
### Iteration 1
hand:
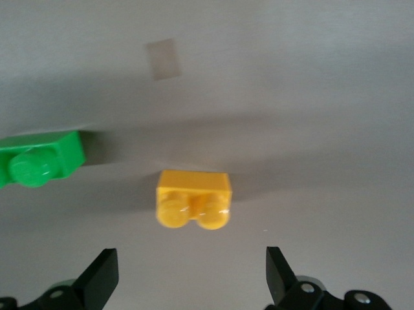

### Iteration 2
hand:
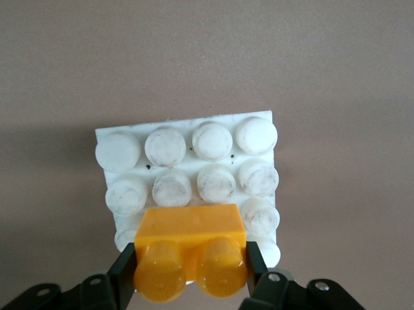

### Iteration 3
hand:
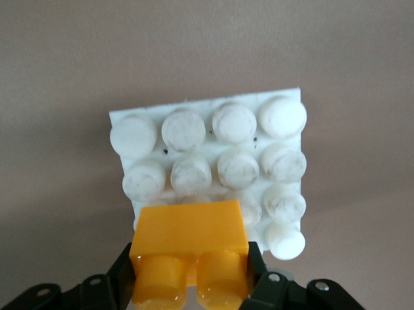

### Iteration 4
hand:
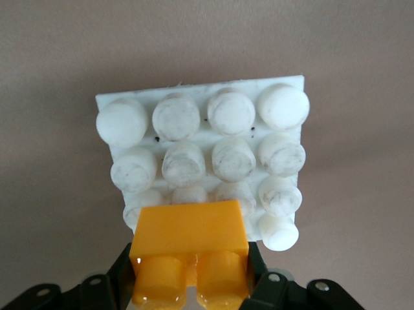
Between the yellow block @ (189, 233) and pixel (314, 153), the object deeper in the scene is pixel (314, 153).
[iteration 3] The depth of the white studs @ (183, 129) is 0.145 metres.
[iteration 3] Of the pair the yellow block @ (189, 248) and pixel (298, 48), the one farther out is pixel (298, 48).
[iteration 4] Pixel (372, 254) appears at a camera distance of 0.223 metres.
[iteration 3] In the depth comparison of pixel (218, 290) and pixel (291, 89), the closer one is pixel (218, 290).
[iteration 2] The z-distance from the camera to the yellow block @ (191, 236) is 0.136 metres.
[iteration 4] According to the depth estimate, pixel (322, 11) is 0.140 metres from the camera.
